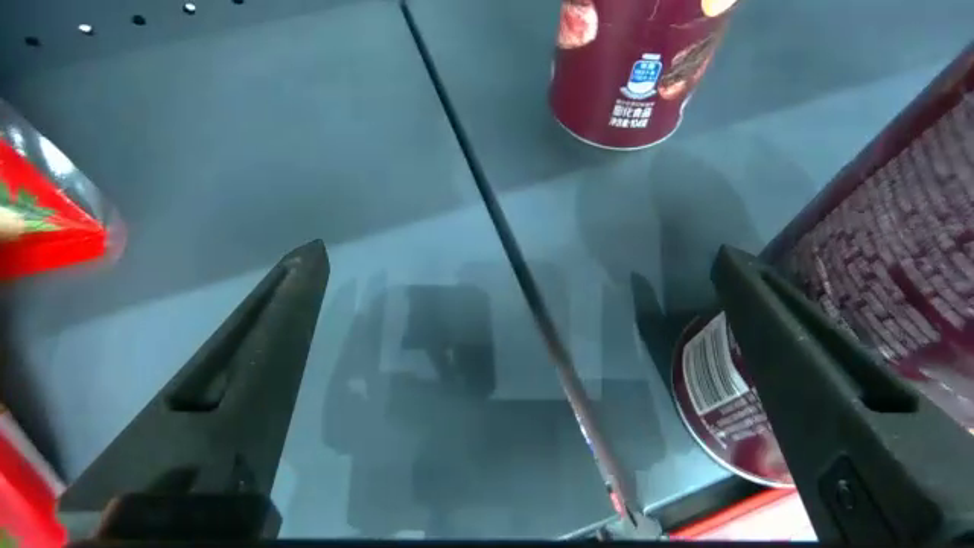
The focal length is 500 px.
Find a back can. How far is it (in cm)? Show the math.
Location: (624, 76)
Endpoints: (553, 75), (702, 75)
Size in pixels = 702 − 553 = 149 px
True size ≈ 6.3 cm
Depth = focal length × true size ÷ size in pixels = 500 × 6.3 ÷ 149 = 21.1 cm
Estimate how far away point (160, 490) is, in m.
0.07
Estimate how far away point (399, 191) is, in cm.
22.5
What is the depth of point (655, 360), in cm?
19.0
